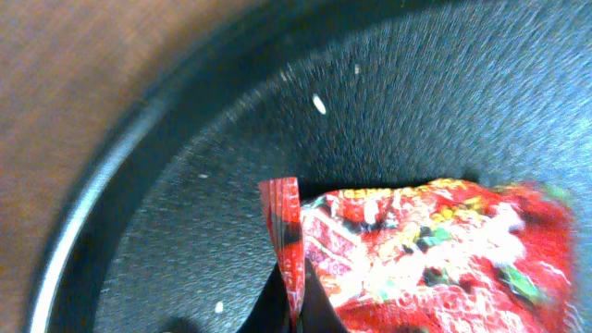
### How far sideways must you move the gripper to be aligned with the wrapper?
59 mm to the right

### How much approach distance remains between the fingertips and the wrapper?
23 mm

